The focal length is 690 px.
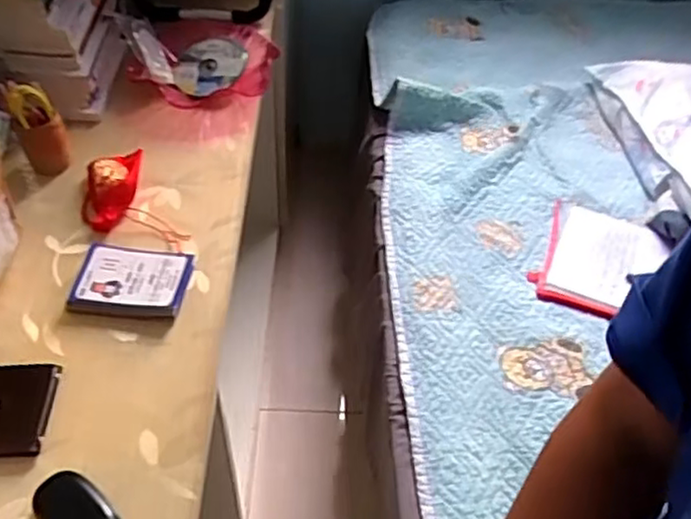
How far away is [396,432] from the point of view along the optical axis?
0.97 m

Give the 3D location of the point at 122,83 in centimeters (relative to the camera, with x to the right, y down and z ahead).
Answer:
(-34.2, -26.9, 105.0)

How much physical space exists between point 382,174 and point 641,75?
57.4 cm

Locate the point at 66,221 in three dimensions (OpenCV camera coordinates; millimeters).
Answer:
(-383, -52, 937)

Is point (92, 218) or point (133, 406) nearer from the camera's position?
point (133, 406)

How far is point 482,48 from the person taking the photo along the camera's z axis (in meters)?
1.59

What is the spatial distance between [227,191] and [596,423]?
0.65 meters

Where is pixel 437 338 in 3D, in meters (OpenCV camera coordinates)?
(0.141, 0.122, 1.054)

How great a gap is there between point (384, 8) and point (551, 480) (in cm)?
139.3

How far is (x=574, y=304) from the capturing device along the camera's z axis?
43.79 inches

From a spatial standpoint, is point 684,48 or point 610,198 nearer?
point 610,198

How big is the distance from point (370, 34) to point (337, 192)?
44.6 cm

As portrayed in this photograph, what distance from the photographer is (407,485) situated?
907 millimetres

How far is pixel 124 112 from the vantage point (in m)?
1.04

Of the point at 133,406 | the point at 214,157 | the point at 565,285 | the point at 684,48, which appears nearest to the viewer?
the point at 133,406

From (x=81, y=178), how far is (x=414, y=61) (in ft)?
2.65

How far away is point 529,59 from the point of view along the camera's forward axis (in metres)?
1.55

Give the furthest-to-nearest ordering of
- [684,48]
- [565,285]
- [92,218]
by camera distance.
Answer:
[684,48] > [565,285] > [92,218]

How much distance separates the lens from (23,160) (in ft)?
3.33

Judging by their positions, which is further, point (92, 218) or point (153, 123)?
point (153, 123)

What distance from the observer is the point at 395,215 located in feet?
4.05

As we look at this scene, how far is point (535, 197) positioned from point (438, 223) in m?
0.20

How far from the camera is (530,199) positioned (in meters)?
1.26
